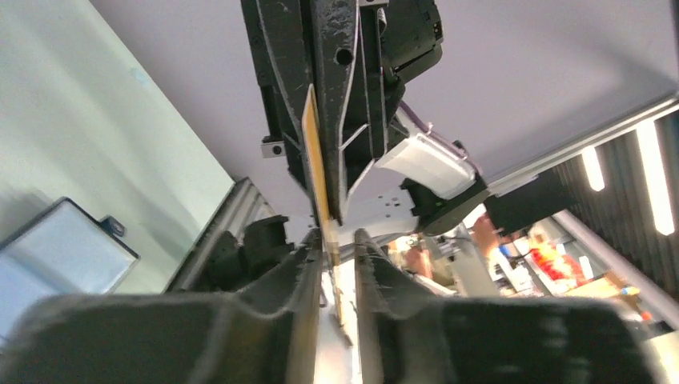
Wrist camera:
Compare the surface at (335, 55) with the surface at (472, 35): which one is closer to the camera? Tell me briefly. Pretty sure it's the surface at (335, 55).
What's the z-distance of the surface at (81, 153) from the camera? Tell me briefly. I'd estimate 0.441 m.
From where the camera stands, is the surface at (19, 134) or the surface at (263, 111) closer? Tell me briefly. The surface at (19, 134) is nearer the lens.
